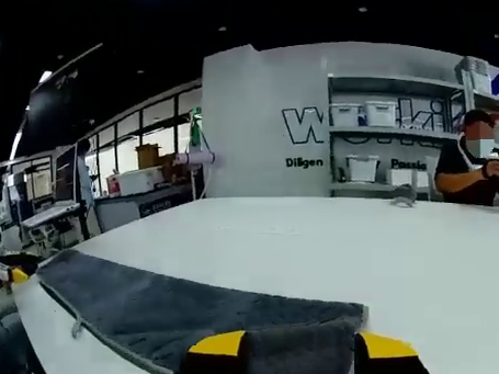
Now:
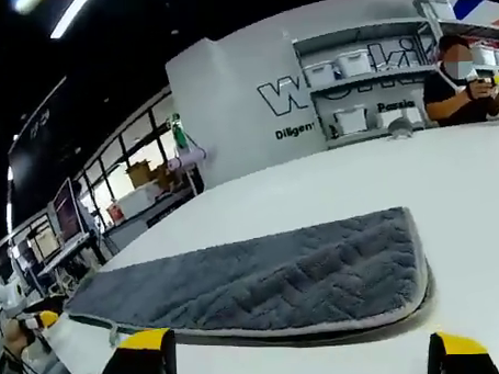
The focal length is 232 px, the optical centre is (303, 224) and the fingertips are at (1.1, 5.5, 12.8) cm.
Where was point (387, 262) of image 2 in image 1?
[325, 362]
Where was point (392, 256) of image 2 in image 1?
[331, 358]
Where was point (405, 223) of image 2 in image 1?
[357, 327]
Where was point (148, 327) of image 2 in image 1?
[108, 337]
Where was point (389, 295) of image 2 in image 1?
out of view
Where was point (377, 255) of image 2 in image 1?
[320, 352]
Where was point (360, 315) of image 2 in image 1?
out of view
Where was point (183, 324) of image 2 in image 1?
[139, 351]
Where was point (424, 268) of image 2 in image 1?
out of view
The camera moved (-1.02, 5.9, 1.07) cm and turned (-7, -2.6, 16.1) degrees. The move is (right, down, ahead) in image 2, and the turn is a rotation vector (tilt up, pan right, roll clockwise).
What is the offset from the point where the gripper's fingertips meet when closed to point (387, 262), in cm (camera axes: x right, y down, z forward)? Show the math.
Same point in image 1: (325, 362)
Lens distortion: too large to triangulate
Depth ≈ 17.9 cm
Right of the camera ≈ 6.8 cm
Down from the camera ≈ 3.1 cm
From the fingertips = (right, down, depth) - fingertips = (6.8, 3.1, 17.9) - (1.1, 5.5, 12.8) = (5.7, -2.4, 5.1) cm
Would the fingertips close on that exact spot? no
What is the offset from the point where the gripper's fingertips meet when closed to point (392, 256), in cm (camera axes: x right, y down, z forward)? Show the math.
Same point in image 1: (331, 358)
Lens distortion: too large to triangulate
Depth ≈ 18.3 cm
Right of the camera ≈ 7.4 cm
Down from the camera ≈ 2.6 cm
From the fingertips = (right, down, depth) - fingertips = (7.4, 2.6, 18.3) - (1.1, 5.5, 12.8) = (6.3, -2.9, 5.5) cm
Would the fingertips close on that exact spot? no
